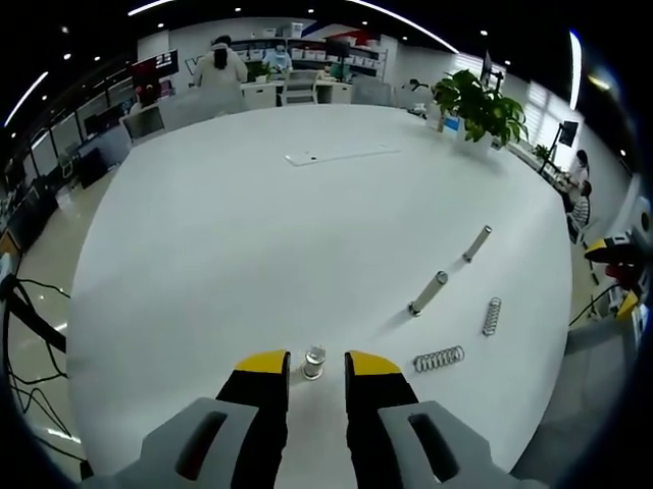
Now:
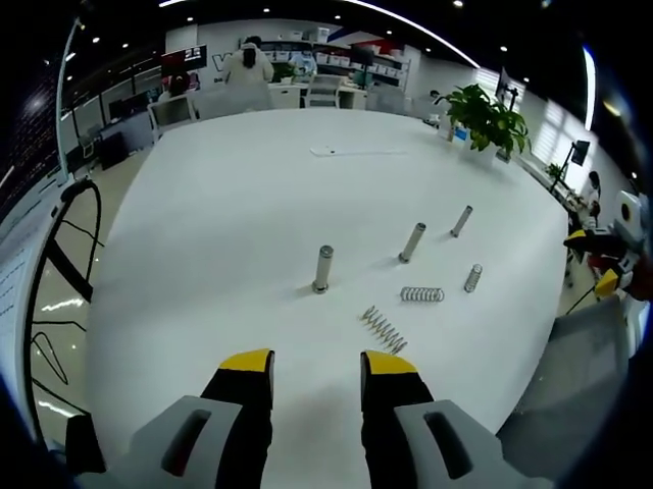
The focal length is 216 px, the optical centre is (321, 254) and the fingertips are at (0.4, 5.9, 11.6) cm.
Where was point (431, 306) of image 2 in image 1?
[450, 367]
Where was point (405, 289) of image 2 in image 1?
[419, 358]
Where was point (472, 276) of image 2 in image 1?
[491, 313]
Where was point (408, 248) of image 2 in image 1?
[421, 299]
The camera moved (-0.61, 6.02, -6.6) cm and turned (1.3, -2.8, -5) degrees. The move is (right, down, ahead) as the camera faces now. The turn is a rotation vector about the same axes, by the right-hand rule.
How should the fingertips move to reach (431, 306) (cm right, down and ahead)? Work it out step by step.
Same point in image 1: (450, 367)
Lens distortion: too large to triangulate
Estimated depth ~ 21.8 cm
Right of the camera ~ 12.5 cm
Down from the camera ~ 5.9 cm
Offset = (right, down, depth) - fingertips = (12.5, 5.9, 21.8) - (0.4, 5.9, 11.6) = (12.1, 0.0, 10.2) cm
Between the fingers? no
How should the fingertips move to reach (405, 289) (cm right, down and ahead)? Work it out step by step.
Same point in image 1: (419, 358)
Lens distortion: too large to triangulate
Estimated depth ~ 22.3 cm
Right of the camera ~ 9.3 cm
Down from the camera ~ 3.9 cm
Offset = (right, down, depth) - fingertips = (9.3, 3.9, 22.3) - (0.4, 5.9, 11.6) = (8.9, -2.0, 10.7) cm
Between the fingers? no
